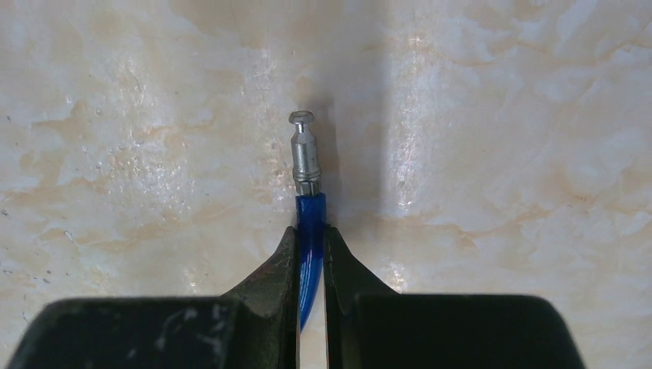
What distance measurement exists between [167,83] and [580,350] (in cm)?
23.7

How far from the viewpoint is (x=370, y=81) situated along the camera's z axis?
0.12 meters

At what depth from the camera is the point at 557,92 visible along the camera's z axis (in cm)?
11.8

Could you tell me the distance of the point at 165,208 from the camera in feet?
0.50

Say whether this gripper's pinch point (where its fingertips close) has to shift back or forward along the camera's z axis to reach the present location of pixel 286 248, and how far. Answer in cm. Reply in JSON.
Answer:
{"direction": "back", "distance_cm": 3.7}

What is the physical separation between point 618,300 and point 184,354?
203 millimetres

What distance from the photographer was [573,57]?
112 millimetres

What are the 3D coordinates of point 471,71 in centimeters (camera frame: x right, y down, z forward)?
(5.1, -4.1, 11.7)

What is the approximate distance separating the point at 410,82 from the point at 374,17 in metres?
0.03

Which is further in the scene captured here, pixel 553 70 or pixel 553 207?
pixel 553 207

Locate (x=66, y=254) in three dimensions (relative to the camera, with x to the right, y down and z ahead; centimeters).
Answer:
(-13.4, 3.5, 16.9)

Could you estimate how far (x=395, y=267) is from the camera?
0.519 feet

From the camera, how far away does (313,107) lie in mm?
127

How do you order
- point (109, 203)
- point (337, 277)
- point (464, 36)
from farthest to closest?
point (109, 203) > point (464, 36) > point (337, 277)

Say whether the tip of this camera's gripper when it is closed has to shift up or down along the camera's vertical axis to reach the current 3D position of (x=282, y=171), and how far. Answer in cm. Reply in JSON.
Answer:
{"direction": "up", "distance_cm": 2.7}

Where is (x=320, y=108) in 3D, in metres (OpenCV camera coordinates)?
(-0.002, -0.030, 0.127)

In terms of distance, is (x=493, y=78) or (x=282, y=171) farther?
(x=282, y=171)

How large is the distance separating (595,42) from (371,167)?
0.283ft

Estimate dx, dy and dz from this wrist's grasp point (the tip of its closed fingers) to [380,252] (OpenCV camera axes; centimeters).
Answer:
(2.9, 1.0, 0.6)

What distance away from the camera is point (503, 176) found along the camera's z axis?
0.438ft

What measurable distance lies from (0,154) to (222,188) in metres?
0.10

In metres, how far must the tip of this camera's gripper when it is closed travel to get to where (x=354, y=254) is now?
0.02

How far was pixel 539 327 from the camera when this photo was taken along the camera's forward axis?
0.03 meters

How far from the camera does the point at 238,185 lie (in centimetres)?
14.4

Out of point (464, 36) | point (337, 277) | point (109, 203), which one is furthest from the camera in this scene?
point (109, 203)

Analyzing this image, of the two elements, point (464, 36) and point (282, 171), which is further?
point (282, 171)

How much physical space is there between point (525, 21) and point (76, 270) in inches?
9.10
